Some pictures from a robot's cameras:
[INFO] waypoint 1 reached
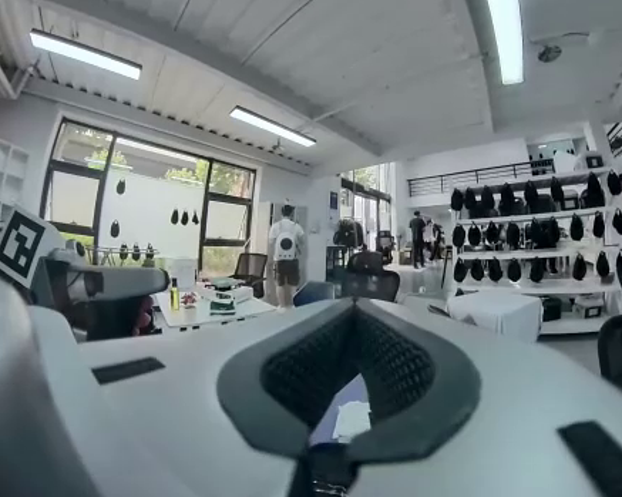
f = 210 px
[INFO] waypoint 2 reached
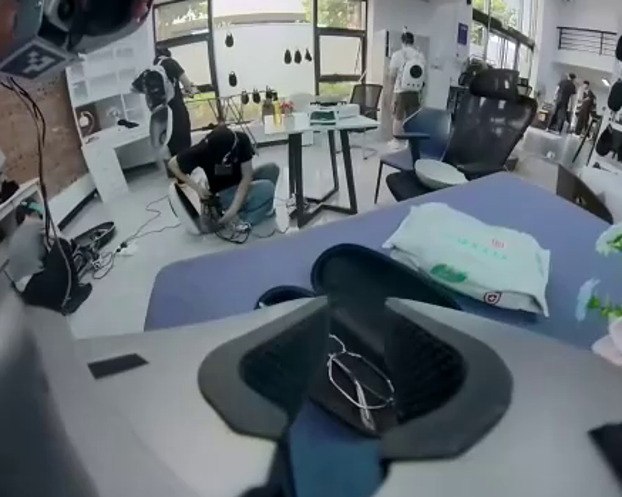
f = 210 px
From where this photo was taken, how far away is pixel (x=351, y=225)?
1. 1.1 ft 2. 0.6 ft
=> 1
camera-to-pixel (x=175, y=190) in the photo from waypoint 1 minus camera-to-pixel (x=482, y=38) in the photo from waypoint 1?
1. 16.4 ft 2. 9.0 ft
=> 2
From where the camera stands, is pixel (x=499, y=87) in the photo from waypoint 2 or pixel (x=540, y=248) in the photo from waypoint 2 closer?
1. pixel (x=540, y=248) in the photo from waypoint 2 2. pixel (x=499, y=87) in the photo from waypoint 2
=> 1
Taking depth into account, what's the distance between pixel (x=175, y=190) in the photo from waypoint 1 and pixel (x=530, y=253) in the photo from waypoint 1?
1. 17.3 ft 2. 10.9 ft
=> 1
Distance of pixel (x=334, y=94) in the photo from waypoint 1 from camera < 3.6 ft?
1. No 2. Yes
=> 1
